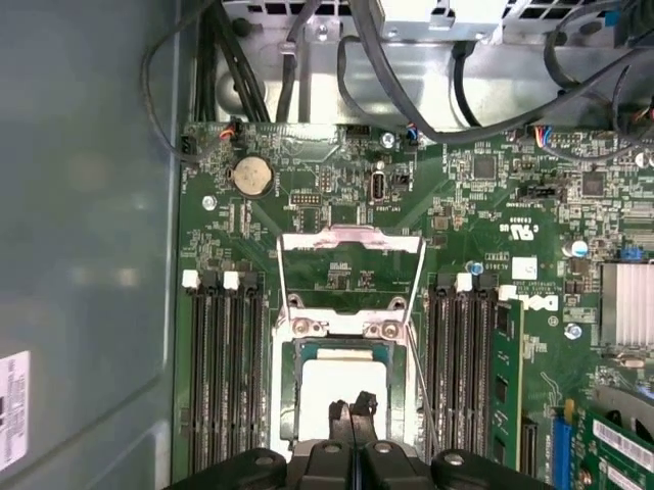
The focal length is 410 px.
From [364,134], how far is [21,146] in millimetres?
151

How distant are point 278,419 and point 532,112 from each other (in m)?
0.207

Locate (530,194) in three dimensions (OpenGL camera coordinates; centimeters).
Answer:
(10.8, 2.9, -21.1)

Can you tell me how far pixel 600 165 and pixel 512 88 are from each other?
0.212 ft

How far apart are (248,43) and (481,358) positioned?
8.77 inches

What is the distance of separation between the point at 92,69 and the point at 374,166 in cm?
12.8

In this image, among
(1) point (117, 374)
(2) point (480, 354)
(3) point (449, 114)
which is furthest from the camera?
(3) point (449, 114)

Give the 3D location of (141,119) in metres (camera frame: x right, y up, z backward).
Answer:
(-0.083, 0.059, -0.181)

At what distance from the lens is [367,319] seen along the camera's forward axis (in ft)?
0.692

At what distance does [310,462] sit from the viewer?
0.099m

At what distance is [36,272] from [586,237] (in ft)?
0.806

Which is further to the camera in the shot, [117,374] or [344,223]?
[344,223]

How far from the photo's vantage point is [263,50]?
0.239 meters

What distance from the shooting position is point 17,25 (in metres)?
0.111

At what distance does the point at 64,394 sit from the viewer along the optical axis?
0.435 ft

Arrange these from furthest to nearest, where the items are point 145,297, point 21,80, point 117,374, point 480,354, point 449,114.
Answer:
point 449,114 > point 480,354 > point 145,297 > point 117,374 > point 21,80

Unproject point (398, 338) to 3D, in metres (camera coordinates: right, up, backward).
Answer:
(0.038, -0.046, -0.210)

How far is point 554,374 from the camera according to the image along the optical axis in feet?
0.704

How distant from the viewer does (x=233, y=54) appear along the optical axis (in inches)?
8.97

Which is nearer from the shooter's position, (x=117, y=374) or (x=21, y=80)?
(x=21, y=80)

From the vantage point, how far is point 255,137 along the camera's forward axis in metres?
0.220

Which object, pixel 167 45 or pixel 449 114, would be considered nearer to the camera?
pixel 167 45

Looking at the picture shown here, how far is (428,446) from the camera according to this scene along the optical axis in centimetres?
21.3
